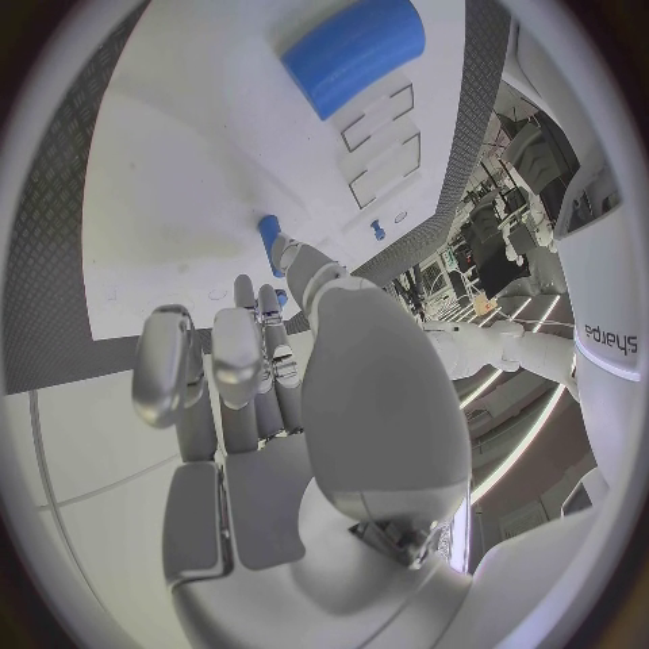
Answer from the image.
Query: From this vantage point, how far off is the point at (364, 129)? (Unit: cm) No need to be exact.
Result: 9 cm
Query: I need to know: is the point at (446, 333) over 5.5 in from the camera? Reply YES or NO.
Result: YES
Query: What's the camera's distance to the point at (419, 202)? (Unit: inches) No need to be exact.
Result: 9 in
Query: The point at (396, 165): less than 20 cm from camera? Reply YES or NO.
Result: YES
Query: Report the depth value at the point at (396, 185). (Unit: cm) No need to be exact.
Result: 17 cm
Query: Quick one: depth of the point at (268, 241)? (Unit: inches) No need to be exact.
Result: 5 in
